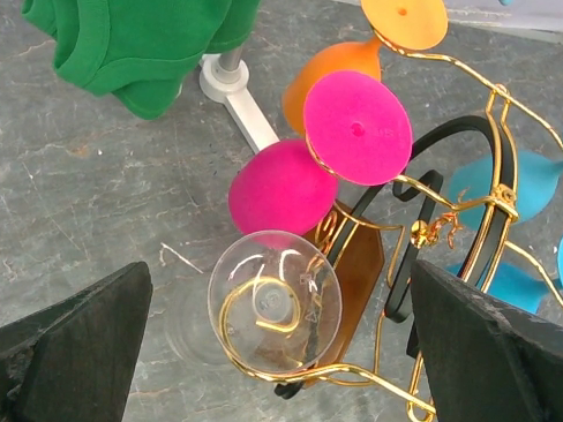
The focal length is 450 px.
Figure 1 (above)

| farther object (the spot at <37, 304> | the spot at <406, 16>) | spot at <37, 304> |
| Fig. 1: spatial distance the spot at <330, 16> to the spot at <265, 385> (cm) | 51 |
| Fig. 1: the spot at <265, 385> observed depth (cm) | 48 |
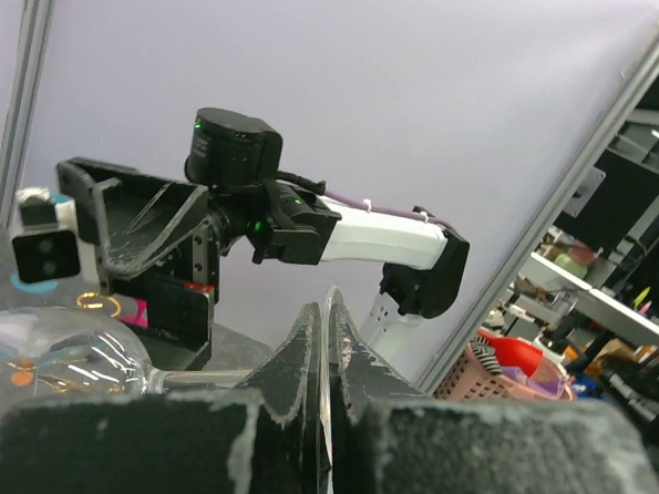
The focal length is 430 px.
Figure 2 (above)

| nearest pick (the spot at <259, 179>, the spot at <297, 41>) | spot at <259, 179> |
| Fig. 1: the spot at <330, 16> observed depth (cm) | 65 |
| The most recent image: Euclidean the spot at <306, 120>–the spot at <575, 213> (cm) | 64 |
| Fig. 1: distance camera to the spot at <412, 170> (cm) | 62 |
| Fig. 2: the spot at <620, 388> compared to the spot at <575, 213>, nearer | spot at <575, 213> |
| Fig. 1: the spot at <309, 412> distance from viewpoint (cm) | 49 |
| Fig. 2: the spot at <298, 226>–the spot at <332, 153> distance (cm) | 49 |
